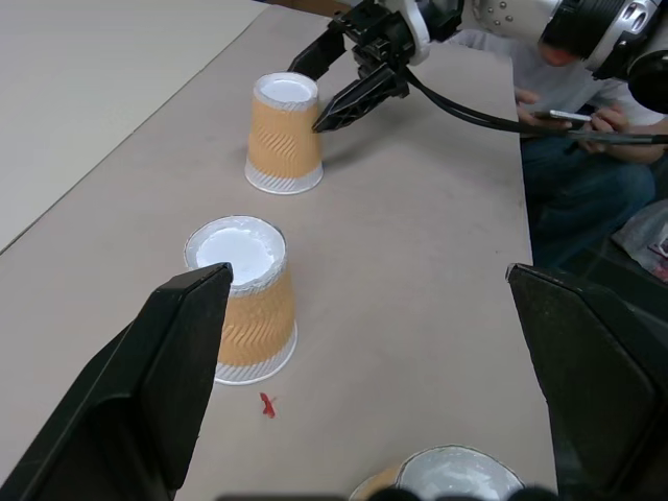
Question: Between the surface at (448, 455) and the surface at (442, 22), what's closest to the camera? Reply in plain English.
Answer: From the camera's viewpoint, the closer of the surface at (448, 455) and the surface at (442, 22) is the surface at (448, 455).

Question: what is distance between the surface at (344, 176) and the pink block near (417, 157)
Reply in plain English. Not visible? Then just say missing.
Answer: missing

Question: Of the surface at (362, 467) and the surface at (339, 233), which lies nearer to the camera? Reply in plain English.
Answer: Checking the surface at (362, 467) against the surface at (339, 233), the one with less depth is the surface at (362, 467).

